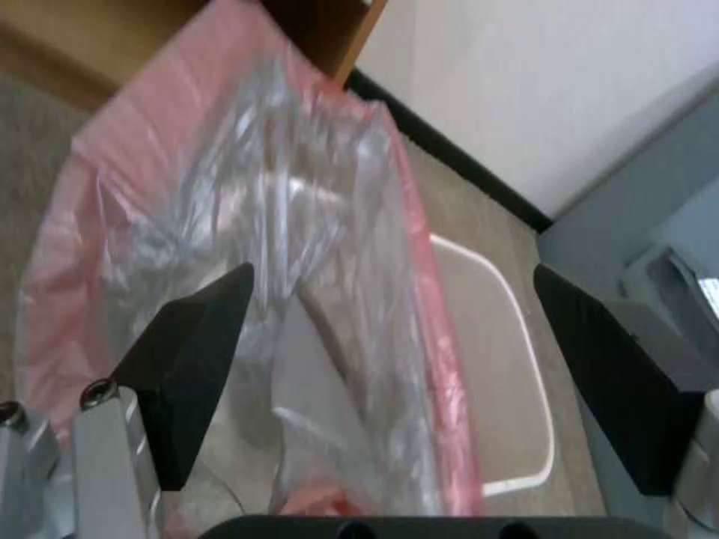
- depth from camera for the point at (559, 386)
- I'd estimate 87.8 centimetres.
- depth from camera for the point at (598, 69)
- I'd estimate 77.8 centimetres.
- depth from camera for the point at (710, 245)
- I'd estimate 77.3 centimetres.
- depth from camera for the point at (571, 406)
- I'd estimate 87.3 centimetres.
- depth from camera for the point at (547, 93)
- I'd estimate 81.3 centimetres.
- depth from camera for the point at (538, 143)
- I'd estimate 89.7 centimetres.
